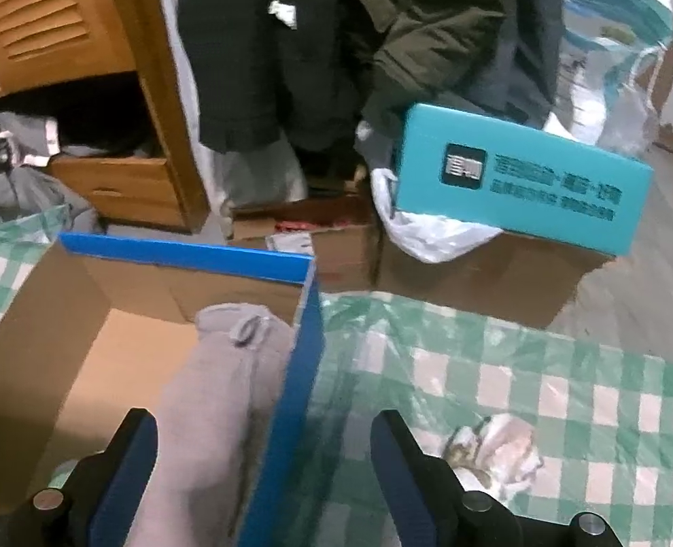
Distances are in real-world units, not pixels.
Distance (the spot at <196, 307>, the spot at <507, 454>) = 27.4 centimetres
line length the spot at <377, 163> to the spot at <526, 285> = 29.6 centimetres
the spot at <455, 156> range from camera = 47.1 centimetres
